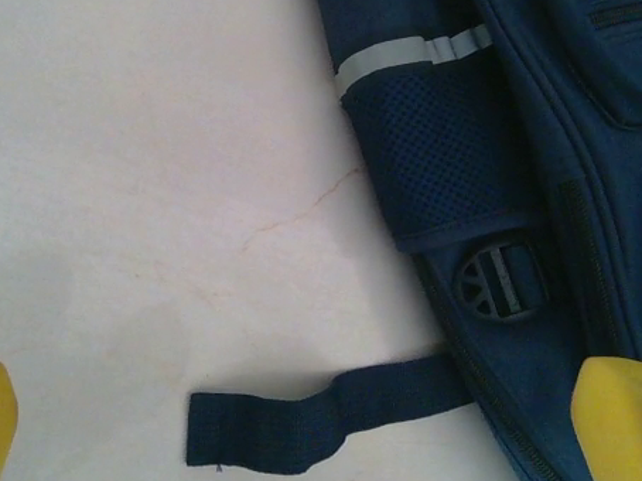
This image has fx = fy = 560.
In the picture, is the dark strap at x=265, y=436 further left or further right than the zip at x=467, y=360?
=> Left
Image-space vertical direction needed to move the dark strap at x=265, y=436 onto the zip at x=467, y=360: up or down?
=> Up
